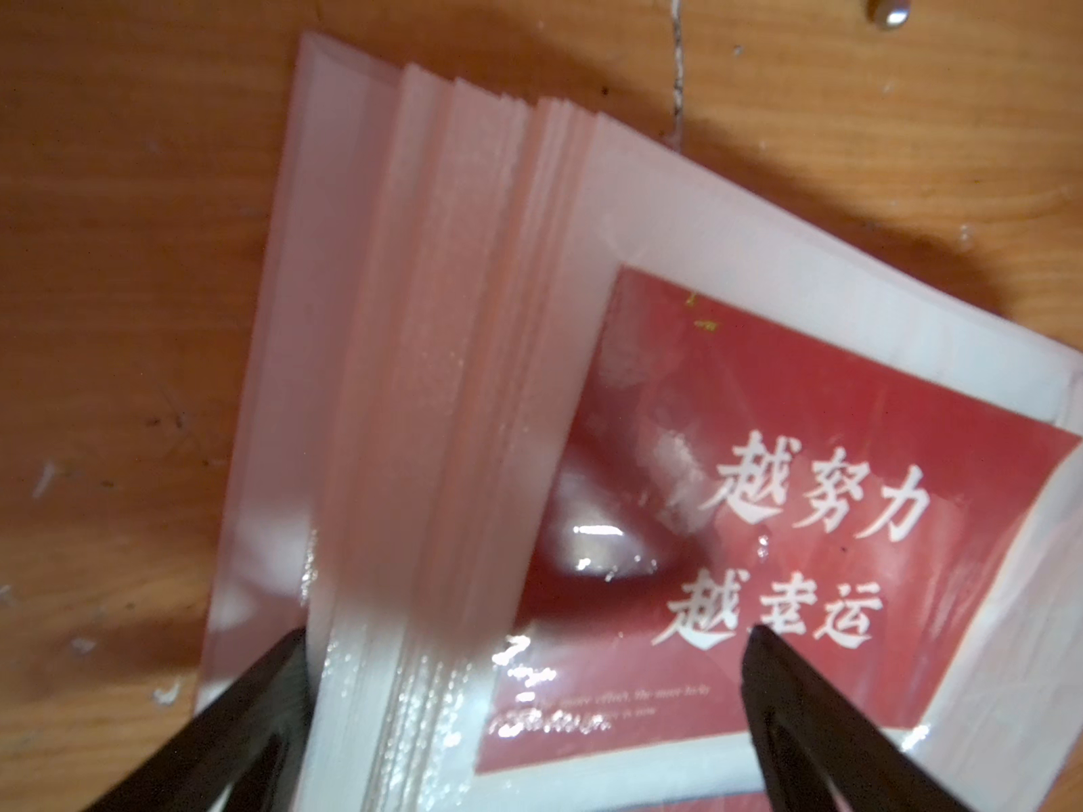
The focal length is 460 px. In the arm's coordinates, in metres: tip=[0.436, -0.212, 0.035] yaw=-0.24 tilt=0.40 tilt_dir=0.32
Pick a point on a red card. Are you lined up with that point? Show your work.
Red card: at (784, 486)
Going straight down, the gripper lands at: (518, 647)
Offset right in the image ≈ 0.066 m
Offset up in the image ≈ 0.026 m
Image right, in the arm's axes = (cos(yaw), sin(yaw)) = (cos(-0.24), sin(-0.24)) = (0.971, -0.238)
Image up, in the arm's axes = (-sin(yaw), cos(yaw)) = (0.238, 0.971)
Move = offset right × image right + offset up × image up = 0.066 × (0.971, -0.238) + 0.026 × (0.238, 0.971) = (0.070, 0.010) m
New position = tip + move = (0.436, -0.212) + (0.070, 0.010) = (0.506, -0.202) m
Length of the move = √(0.070² + 0.010²) = 0.071 m
Lined up (within 0.02 m)? 0.071 ≥ 0.02, so no
